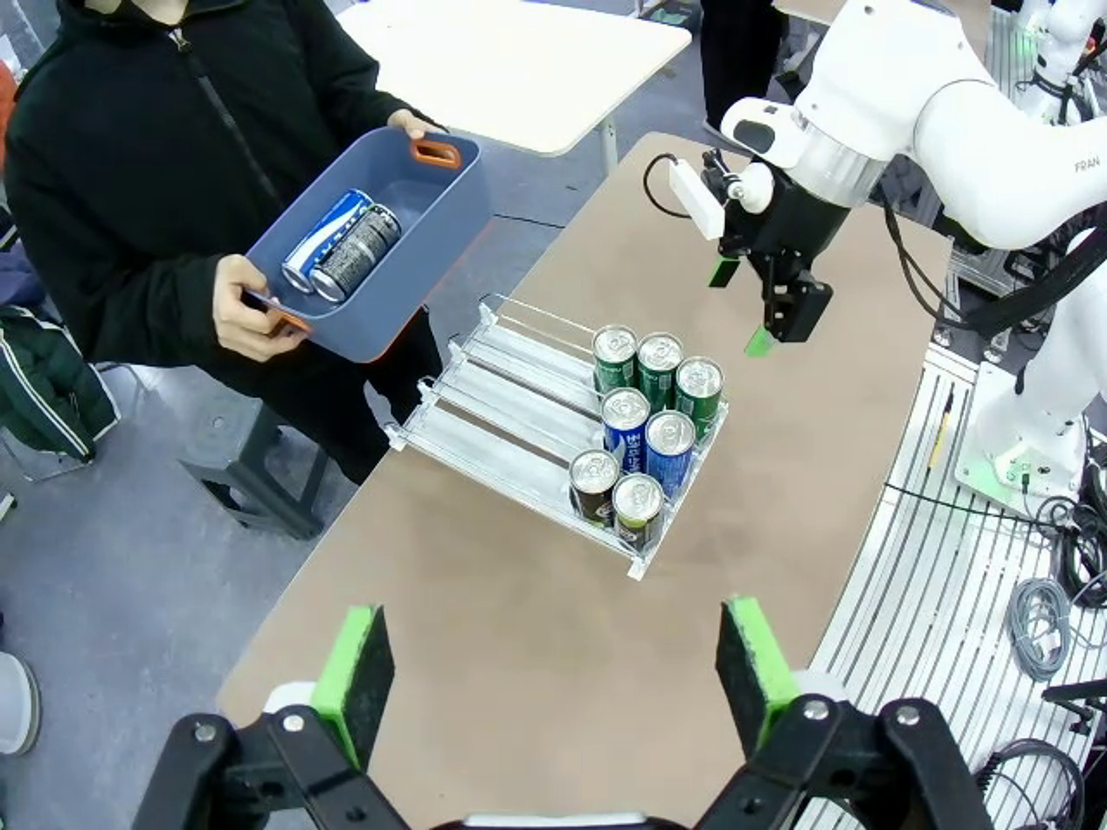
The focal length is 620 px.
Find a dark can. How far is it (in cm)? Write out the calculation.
Position in the image: (594, 471)
Endpoints: (571, 484), (613, 490)
Size in pixels = √((613 − 571)² + (490 − 484)²) = 42 px
Physical size ≈ 4.4 cm
Depth = focal length × physical size / size in pixels = 620 × 4.4 / 42 = 65.0 cm
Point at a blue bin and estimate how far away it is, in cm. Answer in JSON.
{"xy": [447, 223], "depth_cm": 65.7}
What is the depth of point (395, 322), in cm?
65.3
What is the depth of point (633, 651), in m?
0.663
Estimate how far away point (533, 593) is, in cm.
70.7
